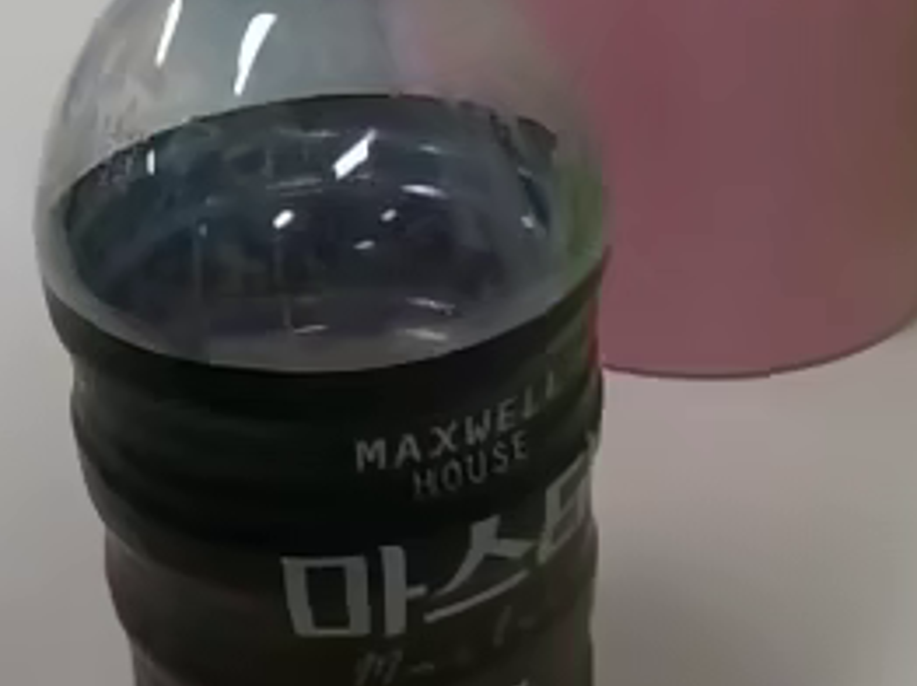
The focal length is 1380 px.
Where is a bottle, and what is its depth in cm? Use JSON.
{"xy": [323, 278], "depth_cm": 14.0}
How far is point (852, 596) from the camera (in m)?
0.28
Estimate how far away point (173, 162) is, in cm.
14.1
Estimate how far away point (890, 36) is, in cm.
30.4
